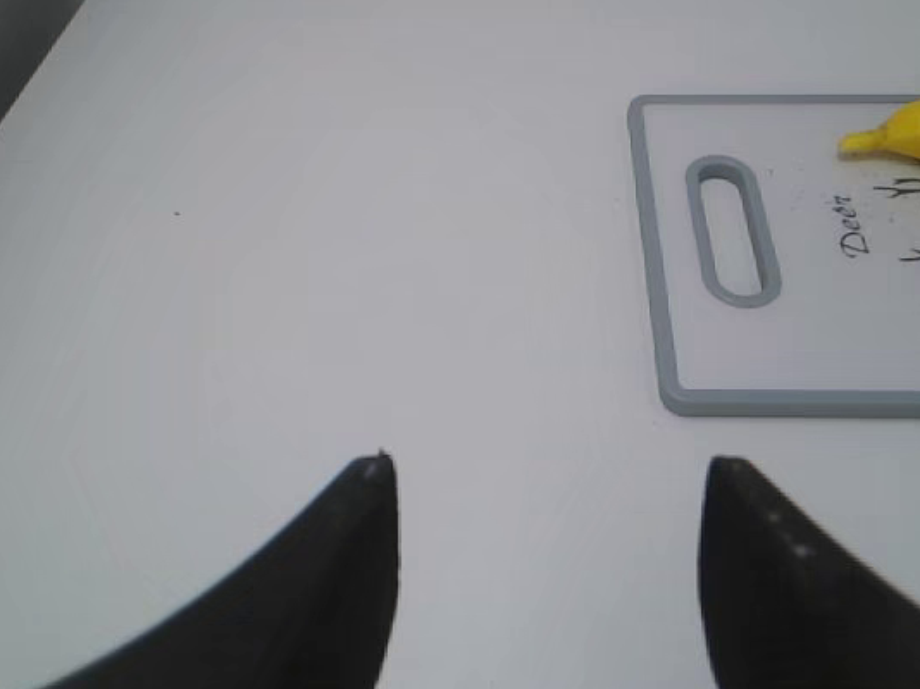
- Compute the lateral displacement of the board at x=667, y=254 from the center of the fingertips. Give it in cm. Roughly is fine. Reply in plain English.
- To be in line with the board at x=667, y=254, the fingertips should slide 7 centimeters right.
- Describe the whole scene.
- A mostly bare, white surface fills the view, with two blurry black gripper fingers at the bottom. On the right, partly cut off by the edge of the photo, lies a white board with a grey rim, an oval handle slot and the word "Deer" printed on it. Part of a yellow object with a narrow tip rests on the board at the far right.
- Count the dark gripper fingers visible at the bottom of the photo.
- There are two dark gripper fingers.
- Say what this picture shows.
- A gripper's two dark fingers reach over a white surface, with a grey-edged board and part of a yellow object at the right.
- Along the line the hand is pointing, how far ahead of the fingertips does the board at x=667, y=254 lie in cm? Roughly is fine. Reply in plain English.
- In the pointing direction, the distance still to close between the jaws and the board at x=667, y=254 is 33 centimeters.
